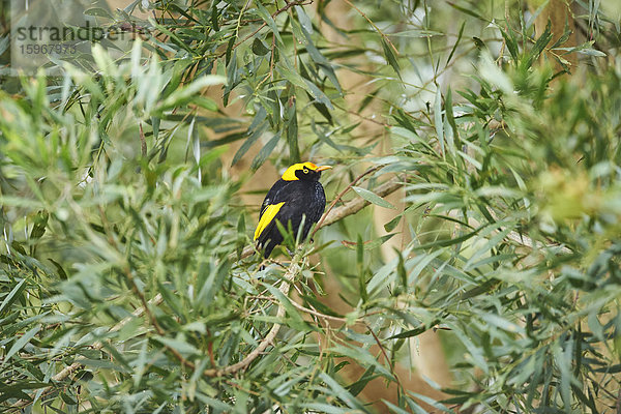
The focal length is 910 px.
Along the viewing direction, how far away is the black and yellow bird @ column 291, row 205 in millimetres? No need to be exact. Leave out the unit.
1013
